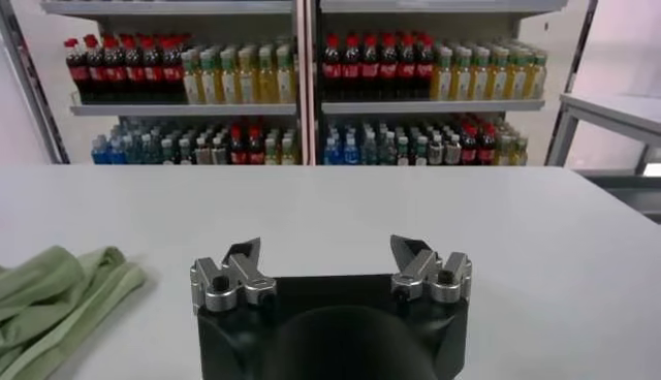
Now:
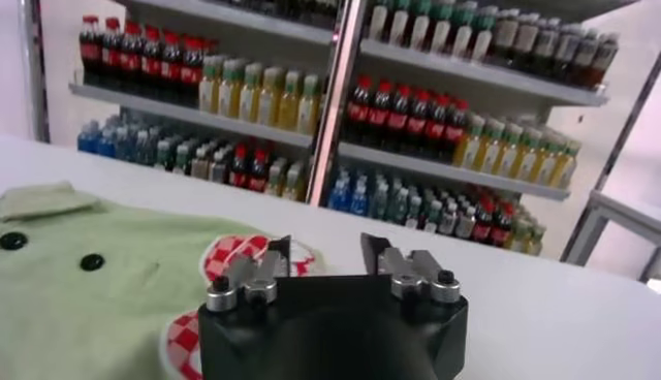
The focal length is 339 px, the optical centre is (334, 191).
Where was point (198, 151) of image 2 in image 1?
[198, 140]
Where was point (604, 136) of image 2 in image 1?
[569, 39]
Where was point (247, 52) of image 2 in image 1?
[219, 38]
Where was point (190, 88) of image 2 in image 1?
[176, 85]
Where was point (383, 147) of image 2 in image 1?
[363, 98]
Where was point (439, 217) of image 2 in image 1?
[427, 151]
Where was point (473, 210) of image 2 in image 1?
[457, 137]
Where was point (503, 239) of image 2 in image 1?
[489, 157]
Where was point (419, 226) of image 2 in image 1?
[410, 163]
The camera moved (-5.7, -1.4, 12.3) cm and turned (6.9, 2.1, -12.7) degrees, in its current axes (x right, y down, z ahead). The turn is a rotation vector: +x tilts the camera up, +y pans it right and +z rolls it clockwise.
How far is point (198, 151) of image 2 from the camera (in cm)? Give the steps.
Match in image 1: (198, 140)
Lens distortion: small
Corrected for the turn = (198, 140) rotated by (-6.9, -2.1, 12.7) degrees = (196, 151)
Disparity in x = 196 - 198 = -2 px, too small to triangulate
Estimated depth: about 126.1 cm
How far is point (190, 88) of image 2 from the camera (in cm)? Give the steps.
Match in image 1: (176, 85)
Lens distortion: small
Corrected for the turn = (176, 85) rotated by (-6.9, -2.1, 12.7) degrees = (189, 94)
Disparity in y = 94 - 88 = 6 px, too small to triangulate
Estimated depth: about 120.2 cm
